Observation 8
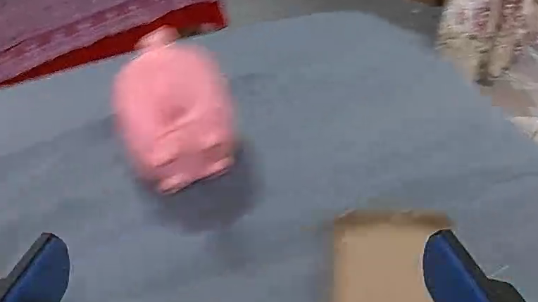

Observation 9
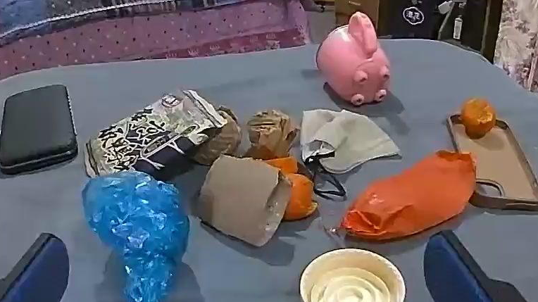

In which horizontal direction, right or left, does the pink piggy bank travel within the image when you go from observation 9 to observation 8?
Left.
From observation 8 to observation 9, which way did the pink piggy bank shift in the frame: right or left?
Right.
